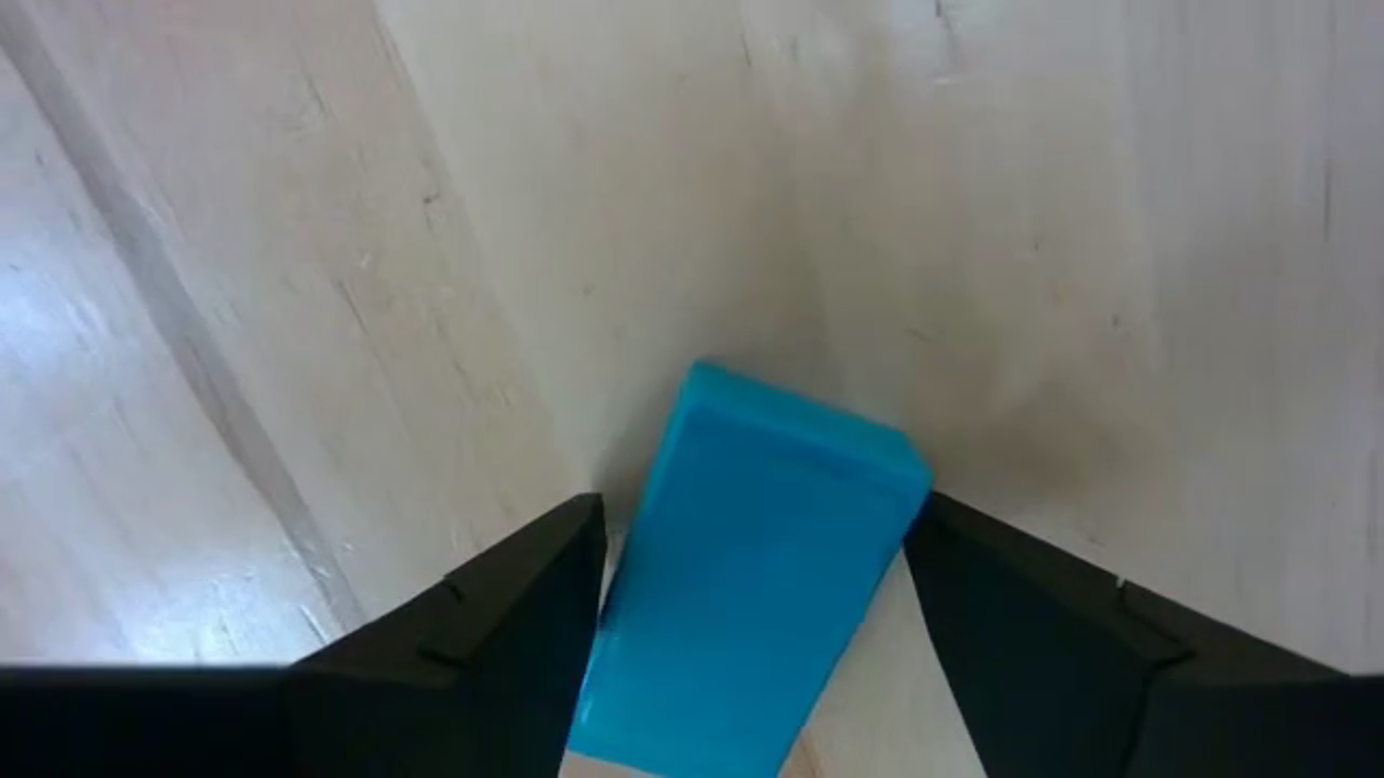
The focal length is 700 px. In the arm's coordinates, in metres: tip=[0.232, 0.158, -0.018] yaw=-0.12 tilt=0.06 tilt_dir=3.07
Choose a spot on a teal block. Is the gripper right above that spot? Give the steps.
Teal block: pixel (747, 571)
Spot straight below the gripper: (763, 517)
Gap right in the picture ≈ -0.002 m
Gap up in the picture ≈ 0.004 m
Picture right, in the arm's axes = (cos(yaw), sin(yaw)) = (cos(-0.12), sin(-0.12)) = (0.993, -0.120)
Picture up, in the arm's axes = (-sin(yaw), cos(yaw)) = (0.120, 0.993)
Move = gap right * picture right + gap up * picture up = -0.002 * (0.993, -0.120) + 0.004 * (0.120, 0.993) = (-0.002, 0.004) m
Goal = tip + move = (0.232, 0.158) + (-0.002, 0.004) = (0.230, 0.162) m
Distance to move = sqrt((-0.002)^2 + 0.004^2) = 0.004 m
Lined up (within 0.02 m)? 0.004 < 0.02, so yes
